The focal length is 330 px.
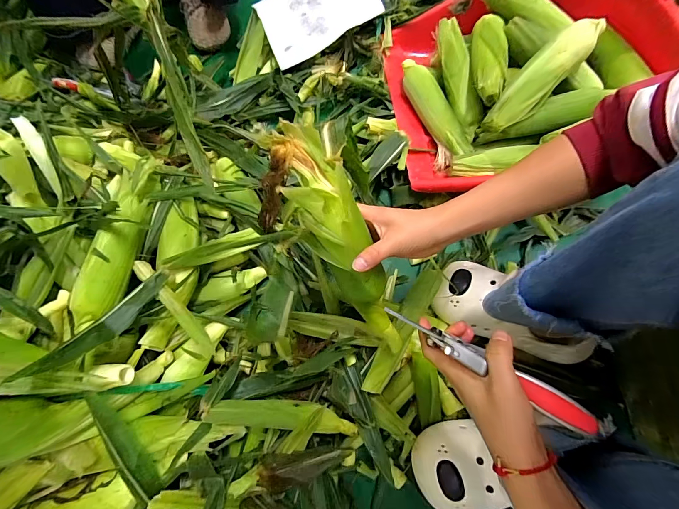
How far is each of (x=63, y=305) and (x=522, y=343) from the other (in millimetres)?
671

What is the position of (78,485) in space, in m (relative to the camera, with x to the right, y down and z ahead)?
(-0.312, 0.276, 0.388)

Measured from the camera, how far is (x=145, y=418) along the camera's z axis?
0.408m

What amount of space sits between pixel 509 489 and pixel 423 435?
22.0cm

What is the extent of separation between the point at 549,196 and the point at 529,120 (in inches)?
11.10

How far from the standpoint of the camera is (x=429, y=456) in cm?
46.7

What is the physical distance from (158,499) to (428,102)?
0.733 meters

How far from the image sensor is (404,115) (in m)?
0.663

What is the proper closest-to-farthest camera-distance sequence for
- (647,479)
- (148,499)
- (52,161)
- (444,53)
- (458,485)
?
(647,479), (148,499), (458,485), (52,161), (444,53)

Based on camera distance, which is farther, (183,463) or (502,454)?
(183,463)

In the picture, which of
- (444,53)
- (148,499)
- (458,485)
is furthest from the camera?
(444,53)

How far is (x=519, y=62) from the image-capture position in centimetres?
61.1

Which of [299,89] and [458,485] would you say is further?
[299,89]

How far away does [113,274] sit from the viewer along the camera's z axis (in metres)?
0.448

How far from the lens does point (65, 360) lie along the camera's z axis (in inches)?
13.27

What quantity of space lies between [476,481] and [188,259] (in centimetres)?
50.9

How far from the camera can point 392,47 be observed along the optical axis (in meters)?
0.715

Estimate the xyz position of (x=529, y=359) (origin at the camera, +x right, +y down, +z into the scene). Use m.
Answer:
(0.312, 0.171, 0.554)

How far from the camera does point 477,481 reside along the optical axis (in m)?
0.448

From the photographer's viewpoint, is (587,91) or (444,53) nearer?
(587,91)

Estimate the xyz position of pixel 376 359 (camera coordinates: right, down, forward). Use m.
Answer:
(0.055, 0.158, 0.500)

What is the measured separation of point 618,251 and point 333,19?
2.334ft

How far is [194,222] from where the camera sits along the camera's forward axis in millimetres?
533
